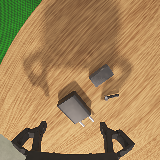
- What depth does the camera see the block at (101, 75) at?
- around 15.1 cm
- What's the camera depth reading for the spot at pixel (116, 18)?
- around 13.7 cm
- camera to the plug at (74, 108) distance pls
- around 16.0 cm
- What's the depth of the bolt at (110, 96) in this frame?
- around 16.8 cm
